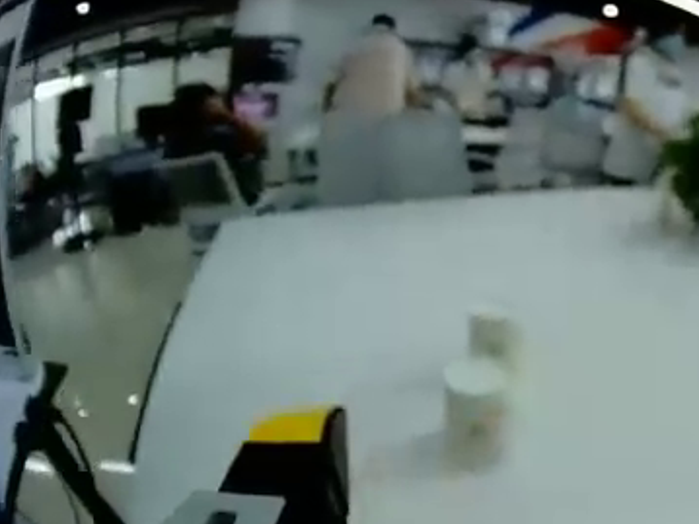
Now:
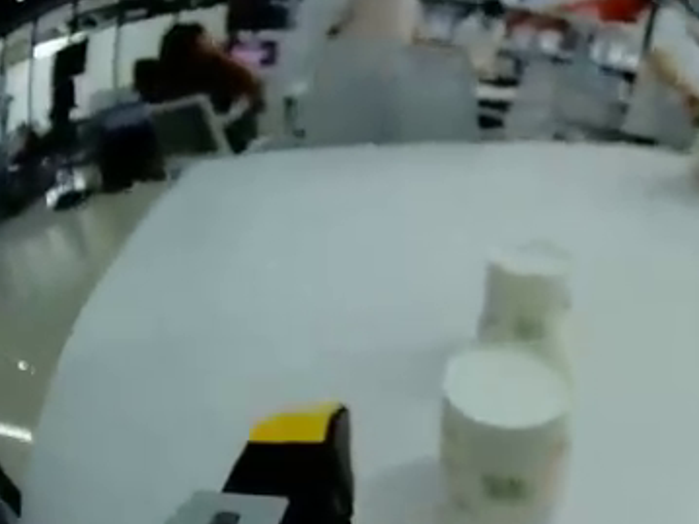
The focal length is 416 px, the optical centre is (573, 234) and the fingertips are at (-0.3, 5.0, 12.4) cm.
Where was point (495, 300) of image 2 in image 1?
[475, 341]
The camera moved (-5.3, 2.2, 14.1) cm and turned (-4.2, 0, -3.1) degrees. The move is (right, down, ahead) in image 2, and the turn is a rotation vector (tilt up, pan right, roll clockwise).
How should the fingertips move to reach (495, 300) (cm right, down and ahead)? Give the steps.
Match in image 1: (475, 341)
Lens distortion: too large to triangulate
Depth by eye ≈ 25.1 cm
Right of the camera ≈ -4.8 cm
Down from the camera ≈ 4.1 cm
Offset = (right, down, depth) − fingertips = (-4.8, 4.1, 25.1) − (-0.3, 5.0, 12.4) = (-4.5, -0.9, 12.7) cm
Between the fingers? no
